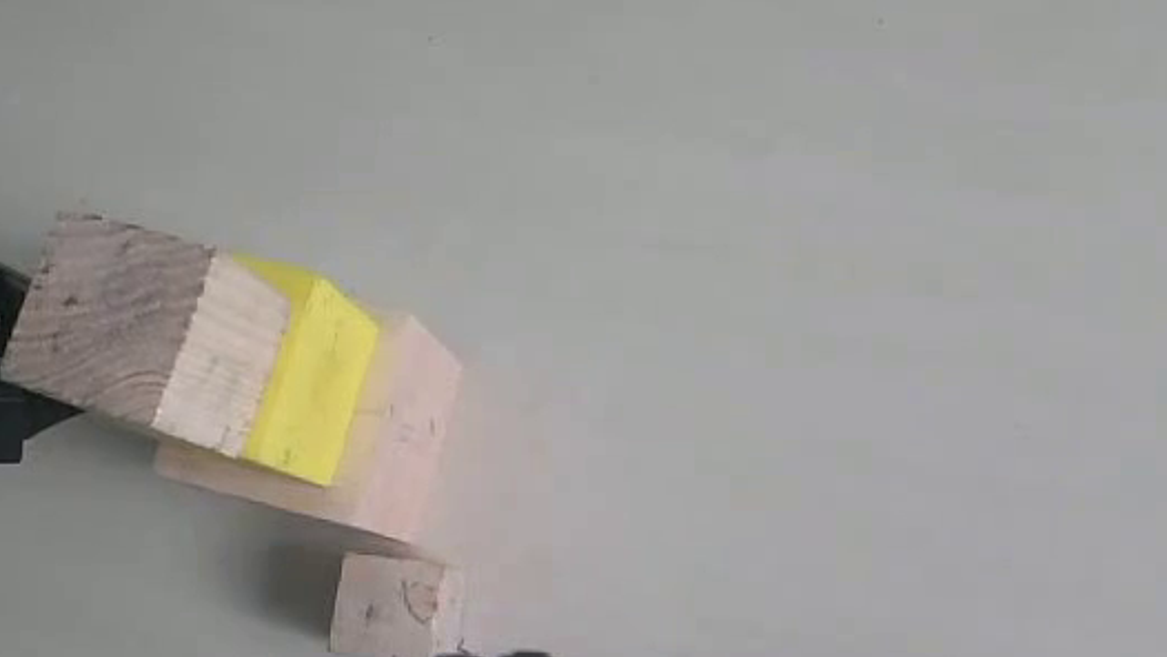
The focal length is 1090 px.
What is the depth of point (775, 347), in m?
0.43
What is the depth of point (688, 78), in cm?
46.1
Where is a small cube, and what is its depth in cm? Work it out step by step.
Location: (400, 607)
Edges: (338, 600), (461, 621)
Span in the image = √((461 - 338)² + (621 - 600)²) = 125 px
Real span ≈ 4.8 cm
Distance from the camera = focal length × real span / span in the image = 1090 × 4.8 / 125 = 41.9 cm
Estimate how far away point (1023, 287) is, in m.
0.41
